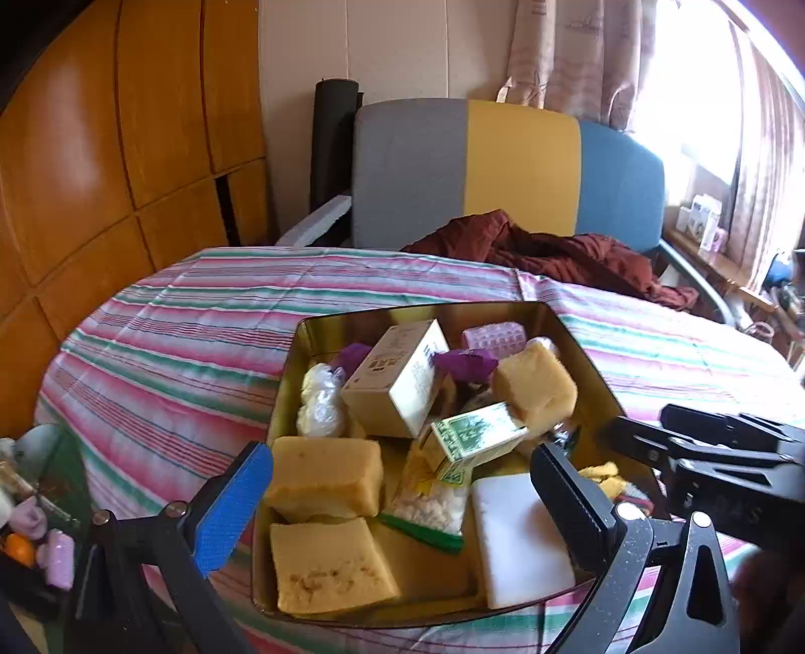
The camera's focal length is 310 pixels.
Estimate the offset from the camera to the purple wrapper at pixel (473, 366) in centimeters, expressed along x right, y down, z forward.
(6.1, 1.3, 25.3)
